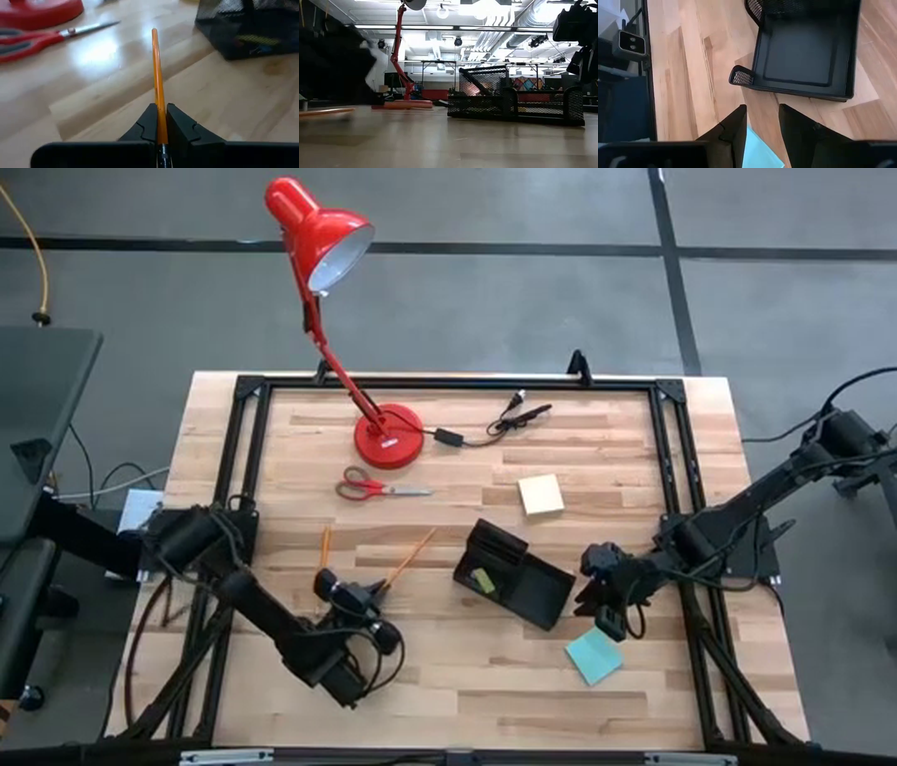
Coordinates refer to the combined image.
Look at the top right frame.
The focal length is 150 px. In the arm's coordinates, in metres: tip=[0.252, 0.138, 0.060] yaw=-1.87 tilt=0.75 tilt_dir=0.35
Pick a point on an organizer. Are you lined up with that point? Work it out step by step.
Organizer: at (803, 51)
Spot straight below the gripper: (790, 112)
Gap right in the picture: about 0.019 m
Gap up in the picture: about 0.068 m
Picture right, in the arm's axes = (cos(yaw), sin(yaw)) = (cos(-1.87), sin(-1.87)) = (-0.295, -0.956)
Picture up, in the arm's axes = (-sin(yaw), cos(yaw)) = (0.956, -0.295)
Move = gap right * picture right + gap up * picture up = 0.019 * (-0.295, -0.956) + 0.068 * (0.956, -0.295) = (0.059, -0.038) m
Goal = tip + move = (0.252, 0.138) + (0.059, -0.038) = (0.311, 0.100) m
Distance to move = sqrt(0.059^2 + (-0.038)^2) = 0.070 m
Lined up (within 0.02 m)? 0.070 >= 0.02, so no
